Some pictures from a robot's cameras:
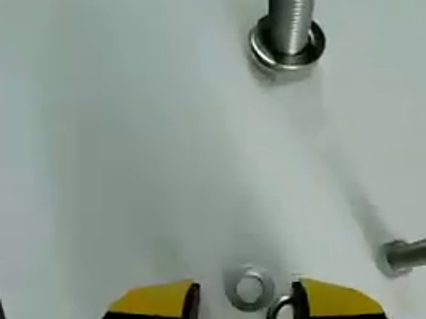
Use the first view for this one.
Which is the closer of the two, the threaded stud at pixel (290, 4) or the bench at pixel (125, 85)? the threaded stud
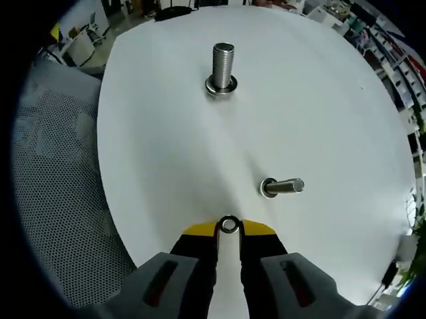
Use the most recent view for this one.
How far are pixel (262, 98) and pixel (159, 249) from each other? around 8.6 inches
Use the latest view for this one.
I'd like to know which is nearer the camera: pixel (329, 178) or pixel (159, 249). pixel (159, 249)
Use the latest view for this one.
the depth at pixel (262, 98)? around 6.5 inches
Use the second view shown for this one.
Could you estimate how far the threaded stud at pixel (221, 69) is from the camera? around 4.6 inches
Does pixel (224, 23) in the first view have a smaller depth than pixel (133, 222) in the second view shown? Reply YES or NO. NO
